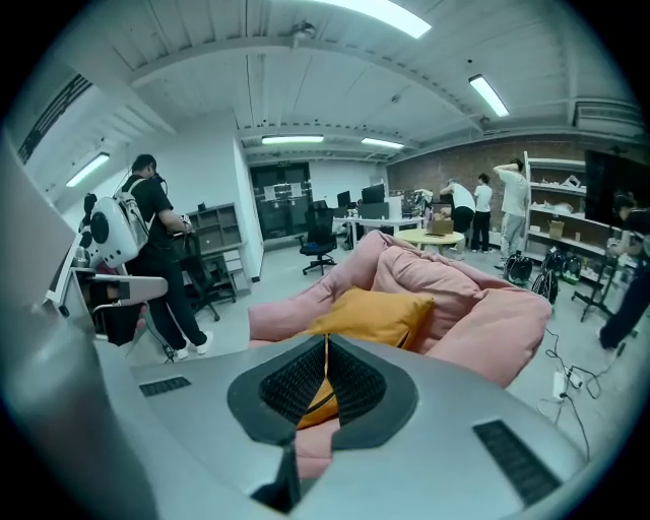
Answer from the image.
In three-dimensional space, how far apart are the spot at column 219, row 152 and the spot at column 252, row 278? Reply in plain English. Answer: Looks like 2.08 metres.
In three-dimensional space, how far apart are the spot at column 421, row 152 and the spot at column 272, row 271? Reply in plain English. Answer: Looks like 5.34 metres.
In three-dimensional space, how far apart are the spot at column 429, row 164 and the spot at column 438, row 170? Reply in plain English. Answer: Looks like 0.39 metres.
